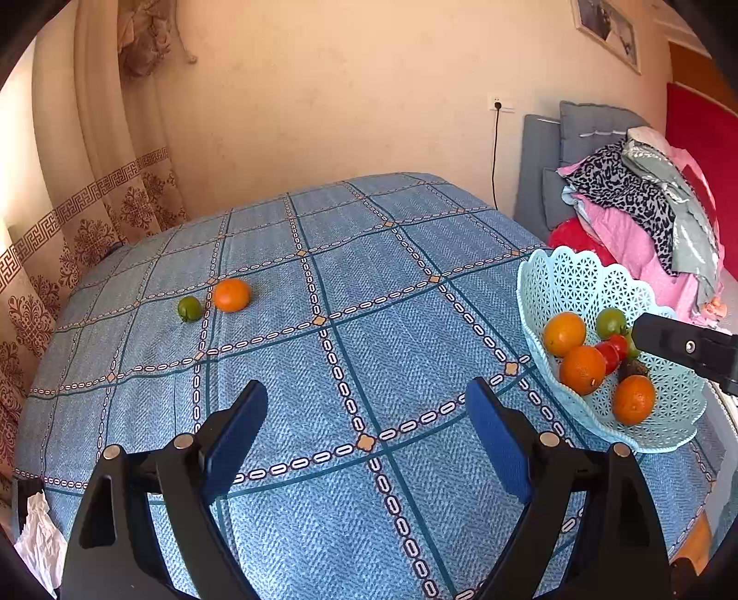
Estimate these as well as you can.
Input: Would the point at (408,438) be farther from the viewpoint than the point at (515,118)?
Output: No.
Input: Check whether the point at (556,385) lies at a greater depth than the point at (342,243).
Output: No.
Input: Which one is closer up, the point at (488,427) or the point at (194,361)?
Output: point at (488,427)
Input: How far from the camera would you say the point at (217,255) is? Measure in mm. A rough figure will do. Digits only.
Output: 377
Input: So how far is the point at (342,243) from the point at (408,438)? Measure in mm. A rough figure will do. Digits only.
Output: 265
